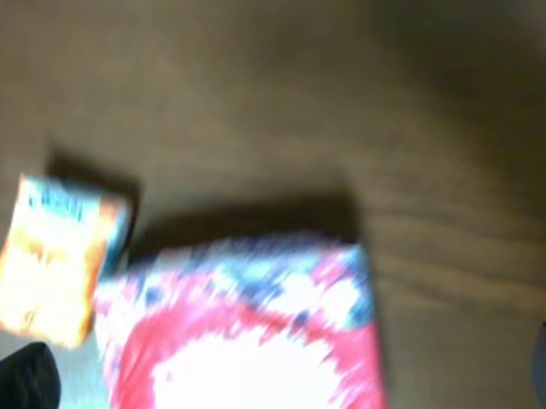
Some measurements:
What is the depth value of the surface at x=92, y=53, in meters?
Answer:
0.263m, roughly.
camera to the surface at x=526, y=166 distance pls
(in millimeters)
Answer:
The depth is 284mm.
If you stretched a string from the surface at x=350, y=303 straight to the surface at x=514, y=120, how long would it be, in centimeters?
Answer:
16.5cm
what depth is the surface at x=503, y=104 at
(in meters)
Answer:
Maybe 0.283m.
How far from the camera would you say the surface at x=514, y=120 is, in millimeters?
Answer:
283mm, roughly.
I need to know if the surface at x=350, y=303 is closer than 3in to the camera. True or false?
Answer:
false
